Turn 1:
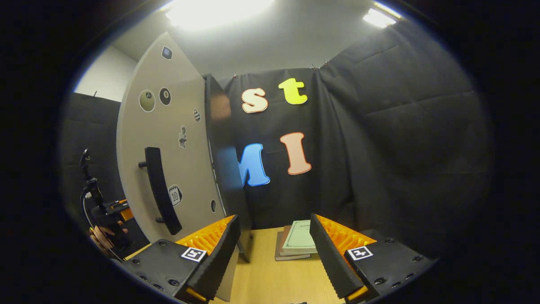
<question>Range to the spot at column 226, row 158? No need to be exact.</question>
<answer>56 centimetres.</answer>
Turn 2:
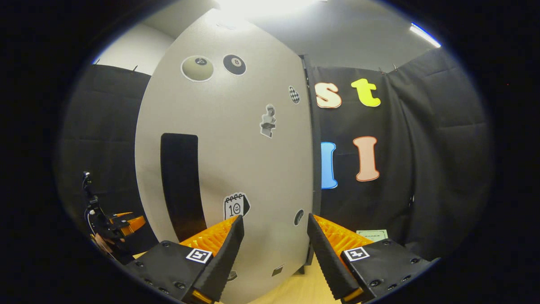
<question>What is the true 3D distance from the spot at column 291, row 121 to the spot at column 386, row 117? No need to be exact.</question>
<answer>86 centimetres.</answer>
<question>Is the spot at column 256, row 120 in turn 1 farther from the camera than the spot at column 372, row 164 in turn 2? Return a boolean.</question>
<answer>True</answer>
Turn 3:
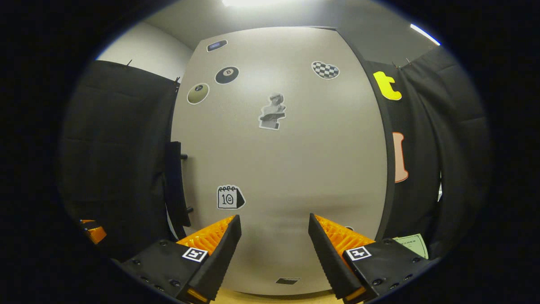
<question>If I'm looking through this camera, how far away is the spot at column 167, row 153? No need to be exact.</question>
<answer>17 centimetres.</answer>
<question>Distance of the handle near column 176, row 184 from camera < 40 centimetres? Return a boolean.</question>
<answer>True</answer>
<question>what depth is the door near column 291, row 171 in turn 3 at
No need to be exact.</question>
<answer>18 centimetres.</answer>
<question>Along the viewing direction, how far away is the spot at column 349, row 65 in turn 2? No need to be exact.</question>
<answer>84 centimetres.</answer>
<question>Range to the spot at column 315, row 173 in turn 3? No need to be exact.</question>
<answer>17 centimetres.</answer>
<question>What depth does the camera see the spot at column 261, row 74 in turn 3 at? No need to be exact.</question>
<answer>19 centimetres.</answer>
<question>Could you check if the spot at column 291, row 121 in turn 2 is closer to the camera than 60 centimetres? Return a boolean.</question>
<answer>True</answer>
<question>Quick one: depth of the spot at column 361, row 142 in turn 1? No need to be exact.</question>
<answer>72 centimetres.</answer>
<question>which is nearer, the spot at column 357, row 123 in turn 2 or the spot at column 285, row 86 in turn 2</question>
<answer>The spot at column 285, row 86 in turn 2.</answer>
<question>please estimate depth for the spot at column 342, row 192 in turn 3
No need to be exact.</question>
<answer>17 centimetres.</answer>
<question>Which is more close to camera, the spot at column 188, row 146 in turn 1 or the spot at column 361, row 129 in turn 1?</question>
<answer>The spot at column 188, row 146 in turn 1.</answer>
